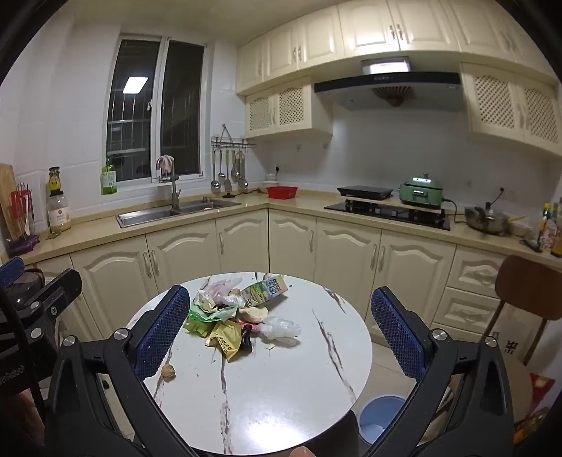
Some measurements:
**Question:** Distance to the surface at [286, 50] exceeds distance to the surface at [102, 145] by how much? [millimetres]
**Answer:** Approximately 203 mm.

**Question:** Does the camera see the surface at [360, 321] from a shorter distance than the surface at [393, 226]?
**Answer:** Yep

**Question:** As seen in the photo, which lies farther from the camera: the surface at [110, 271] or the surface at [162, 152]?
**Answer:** My answer is the surface at [162, 152].

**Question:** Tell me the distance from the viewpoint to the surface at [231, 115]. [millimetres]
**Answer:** It's about 1761 mm away.

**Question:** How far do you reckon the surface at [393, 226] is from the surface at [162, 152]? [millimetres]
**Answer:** About 1682 mm.

